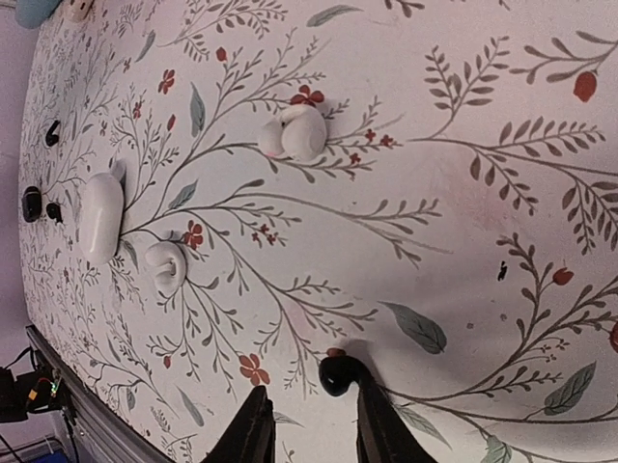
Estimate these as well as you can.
(1) From where this photo was taken, how far away is the surface at (393, 423)?
Solution: 2.7 inches.
(2) How far away from the viewer does the surface at (198, 138) sit?
Solution: 6.2 inches.
(3) How much distance separates the camera from the surface at (301, 281)?
Solution: 5.1 inches.
(4) what is distance of the surface at (82, 296) to the camera
Solution: 10.4 inches.
(5) Estimate the distance between the camera and the surface at (233, 31).
Solution: 5.6 inches.
